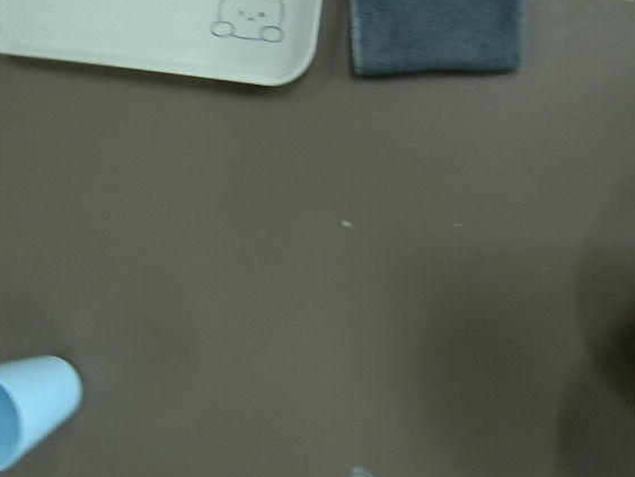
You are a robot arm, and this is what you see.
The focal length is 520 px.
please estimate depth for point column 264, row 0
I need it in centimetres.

About 40.9 cm

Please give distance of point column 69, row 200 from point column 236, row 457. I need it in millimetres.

About 261 mm

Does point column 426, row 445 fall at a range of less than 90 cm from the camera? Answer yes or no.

Yes

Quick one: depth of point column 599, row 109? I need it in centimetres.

About 36.7 cm

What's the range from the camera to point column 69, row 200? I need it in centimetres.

About 45.3 cm

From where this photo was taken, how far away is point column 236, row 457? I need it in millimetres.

About 433 mm

